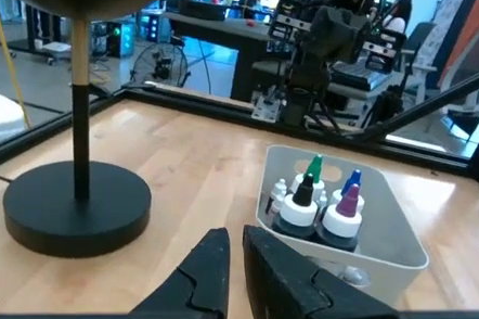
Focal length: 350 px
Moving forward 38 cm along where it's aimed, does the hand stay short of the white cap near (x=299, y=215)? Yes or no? no
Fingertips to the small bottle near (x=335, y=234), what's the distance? 19.7 cm
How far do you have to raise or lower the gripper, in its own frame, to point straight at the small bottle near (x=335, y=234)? down by 8.5 cm
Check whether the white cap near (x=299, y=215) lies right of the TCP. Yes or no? yes
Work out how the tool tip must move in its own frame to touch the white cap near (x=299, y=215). right by 6.7 cm, down by 6.9 cm, forward by 15.1 cm
